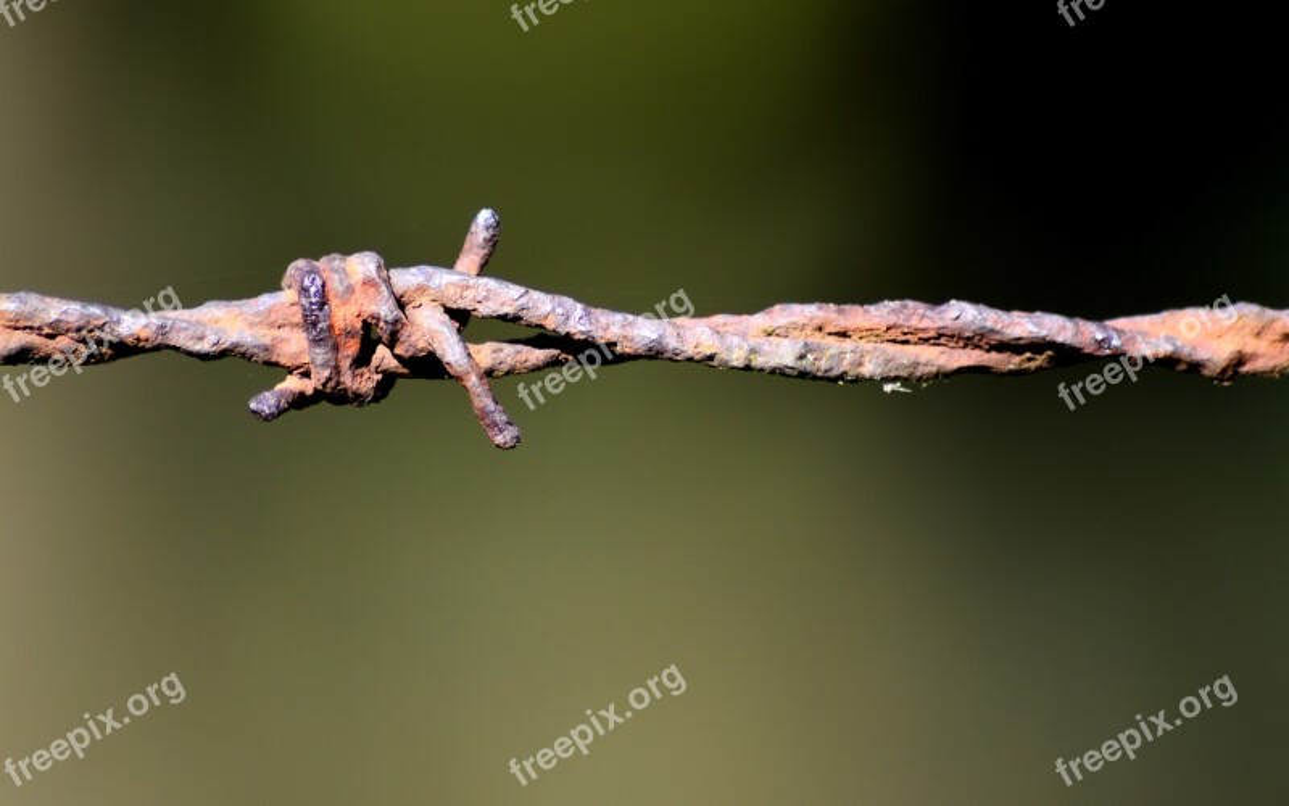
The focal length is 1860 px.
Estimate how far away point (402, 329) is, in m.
0.14
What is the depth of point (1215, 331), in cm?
15.8
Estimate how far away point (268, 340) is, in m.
0.14
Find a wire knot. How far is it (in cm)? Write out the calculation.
Location: (379, 336)
Endpoints: (305, 339), (463, 326)
Apparent span = sqrt((463 - 305)**2 + (339 - 326)**2) = 159 px
Real span ~ 1.2 cm
Distance from the camera = focal length * real span / apparent span = 1860 * 1.2 / 159 = 14.0 cm
